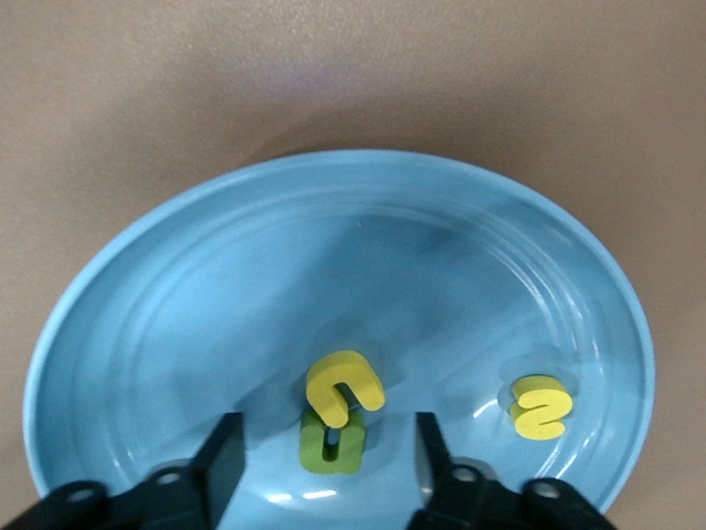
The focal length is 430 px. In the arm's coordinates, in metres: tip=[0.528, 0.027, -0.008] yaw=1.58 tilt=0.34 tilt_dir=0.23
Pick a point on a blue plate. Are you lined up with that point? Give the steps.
Blue plate: at (425, 264)
Spot straight below the gripper: (329, 431)
Error right in the image ≈ 0.034 m
Error up in the image ≈ 0.069 m
Image right, in the arm's axes = (cos(yaw), sin(yaw)) = (cos(1.58), sin(1.58)) = (-0.009, 1.000)
Image up, in the arm's axes = (-sin(yaw), cos(yaw)) = (-1.000, -0.009)
Move = error right × image right + error up × image up = 0.034 × (-0.009, 1.000) + 0.069 × (-1.000, -0.009) = (-0.069, 0.033) m
Goal = tip + move = (0.528, 0.027) + (-0.069, 0.033) = (0.459, 0.060) m
Length of the move = √((-0.069)² + 0.033²) = 0.076 m
Lined up (within 0.02 m)? 0.076 ≥ 0.02, so no
